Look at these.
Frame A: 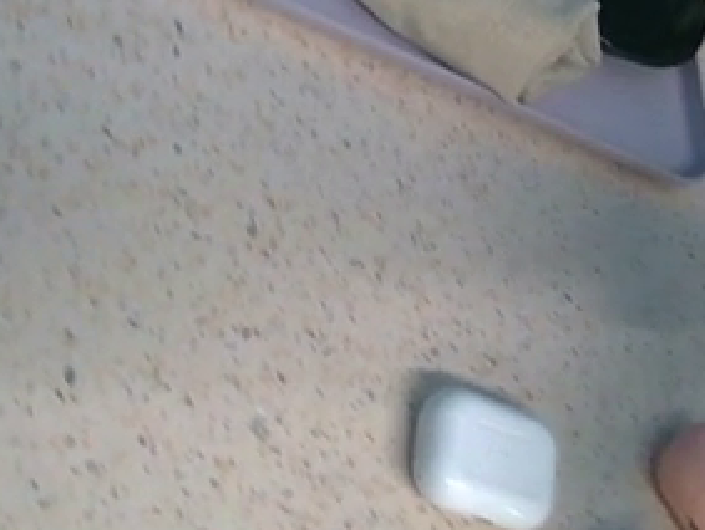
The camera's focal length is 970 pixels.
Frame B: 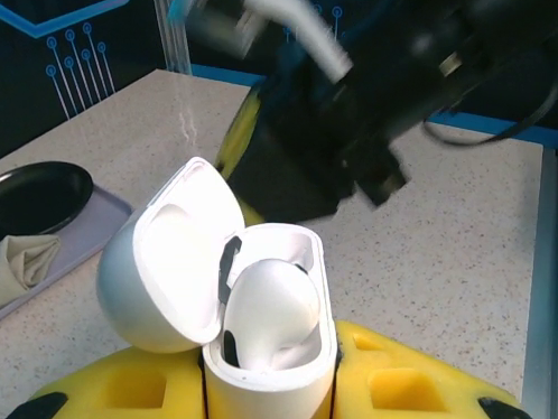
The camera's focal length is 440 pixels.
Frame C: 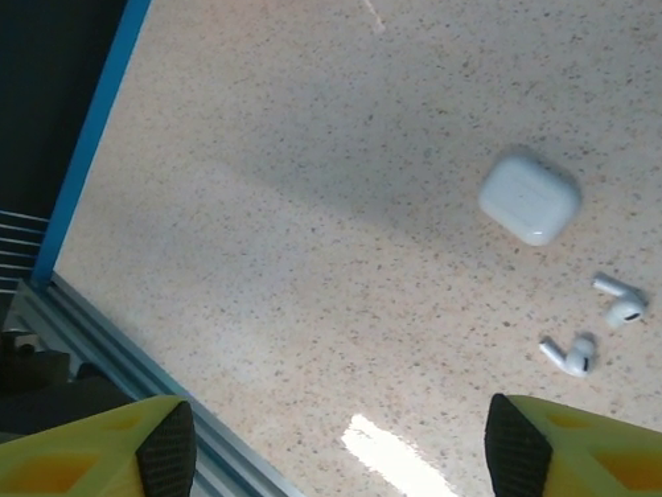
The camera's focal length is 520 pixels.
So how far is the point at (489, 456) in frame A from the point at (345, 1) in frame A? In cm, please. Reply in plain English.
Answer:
I'd say 19.9cm.
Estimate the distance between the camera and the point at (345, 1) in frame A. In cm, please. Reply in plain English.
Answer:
Depth: 41.2cm.
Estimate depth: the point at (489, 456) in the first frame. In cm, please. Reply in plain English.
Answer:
The point at (489, 456) in the first frame sits about 34.7cm away.
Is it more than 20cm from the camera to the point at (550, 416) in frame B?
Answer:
yes
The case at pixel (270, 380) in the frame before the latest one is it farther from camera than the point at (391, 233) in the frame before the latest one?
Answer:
no
